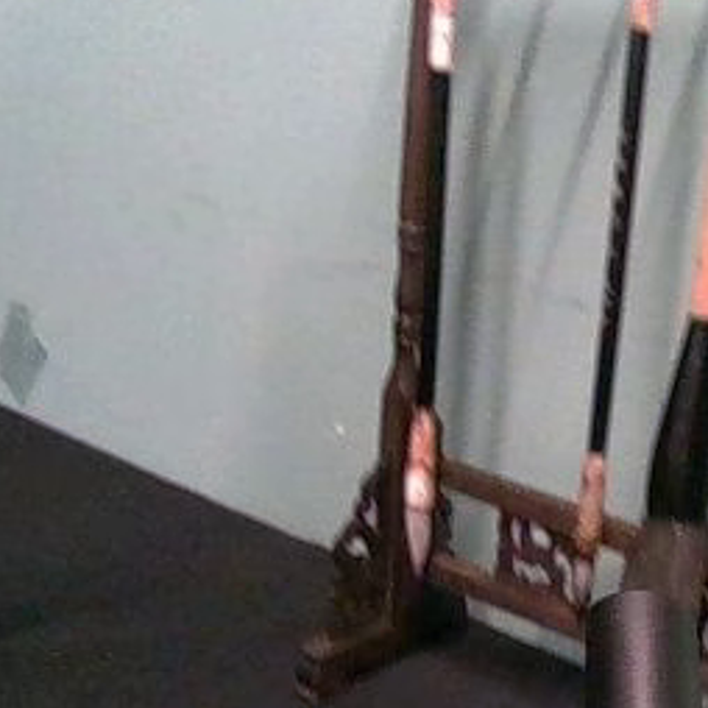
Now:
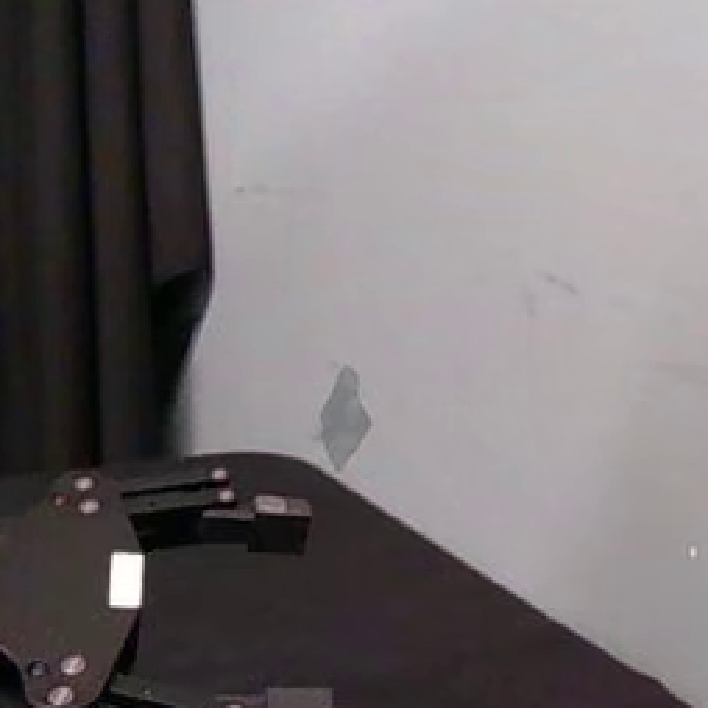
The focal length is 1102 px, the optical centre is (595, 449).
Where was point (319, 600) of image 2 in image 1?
[0, 515]
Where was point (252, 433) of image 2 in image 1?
out of view
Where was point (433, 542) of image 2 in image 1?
[118, 457]
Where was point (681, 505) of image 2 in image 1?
[324, 389]
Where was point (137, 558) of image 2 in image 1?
out of view
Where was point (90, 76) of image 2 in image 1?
out of view
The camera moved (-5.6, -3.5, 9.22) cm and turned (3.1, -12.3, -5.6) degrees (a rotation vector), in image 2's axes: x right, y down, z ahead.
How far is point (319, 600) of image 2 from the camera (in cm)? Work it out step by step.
In image 1: (0, 515)
Lens distortion: small
Without the rotation = (0, 515) rotated by (-3.1, 12.3, 5.6) degrees = (270, 524)
Disparity in y = 524 − 600 = -76 px
Pixels from centre = 524 − 449 = 75 px
Depth = (focal length × move down − pixels from centre × move ahead) / disparity = (1102 × (-3.5) − 75 × 9.22) / (-76) = (-3857 − 691.5) / (-76) = -4548.5 / (-76) = 59.8 cm
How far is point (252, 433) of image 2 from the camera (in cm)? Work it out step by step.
In image 1: out of view, so can't triangulate
Estimated depth ≈ 88.8 cm
